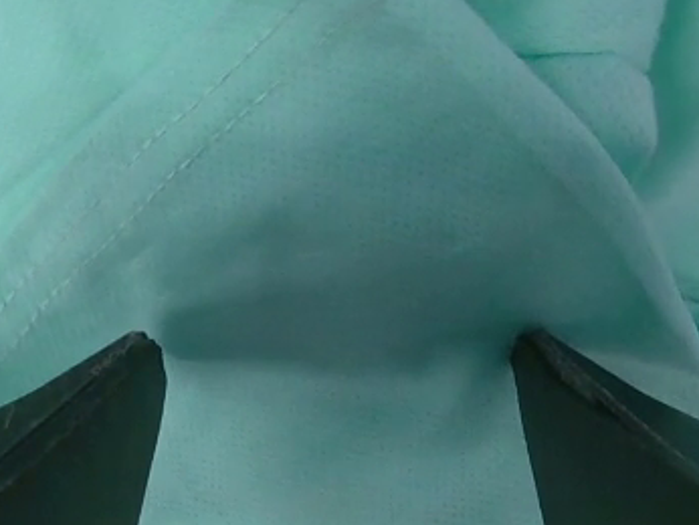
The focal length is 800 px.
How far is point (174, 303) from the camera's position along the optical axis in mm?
150

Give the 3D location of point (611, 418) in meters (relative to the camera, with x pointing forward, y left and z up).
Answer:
(0.100, -0.033, -0.020)

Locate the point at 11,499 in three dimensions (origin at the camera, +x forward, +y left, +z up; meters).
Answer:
(0.082, 0.035, -0.025)

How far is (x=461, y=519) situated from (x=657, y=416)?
7.0 cm

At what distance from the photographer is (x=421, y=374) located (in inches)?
6.02

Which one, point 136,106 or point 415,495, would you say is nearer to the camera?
point 136,106

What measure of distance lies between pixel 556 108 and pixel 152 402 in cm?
8.5

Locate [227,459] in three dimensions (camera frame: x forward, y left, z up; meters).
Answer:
(0.162, 0.025, -0.040)

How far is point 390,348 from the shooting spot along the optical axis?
0.151 metres

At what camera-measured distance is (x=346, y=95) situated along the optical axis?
0.425ft

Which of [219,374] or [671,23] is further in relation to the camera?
[219,374]

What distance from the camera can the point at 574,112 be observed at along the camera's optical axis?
129 mm

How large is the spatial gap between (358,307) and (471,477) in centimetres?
4.2

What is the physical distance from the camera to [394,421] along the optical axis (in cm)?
15.6

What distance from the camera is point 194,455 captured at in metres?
0.162

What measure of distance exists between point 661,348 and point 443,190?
0.048 meters

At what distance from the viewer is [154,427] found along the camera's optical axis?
0.143 metres

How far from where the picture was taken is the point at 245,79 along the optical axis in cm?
13.2

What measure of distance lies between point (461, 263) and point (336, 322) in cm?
2.6

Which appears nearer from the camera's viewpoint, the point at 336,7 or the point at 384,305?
the point at 336,7

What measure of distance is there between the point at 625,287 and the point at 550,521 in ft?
0.137
